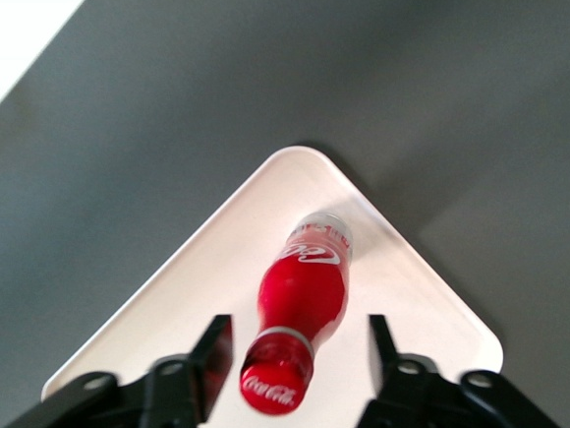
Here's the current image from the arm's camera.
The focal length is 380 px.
State the up/down offset of the bottle from the gripper's pointing line in the gripper's own frame. In centimeters, please. Tell me briefly. -> 0.7 cm up.
Does the extended centerline of the gripper come within 5 cm of the tray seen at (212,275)? -> No
how far is the bottle off the gripper centerline, left or right? In centimeters, please. Tell me briefly. -> About 0.2 cm right.
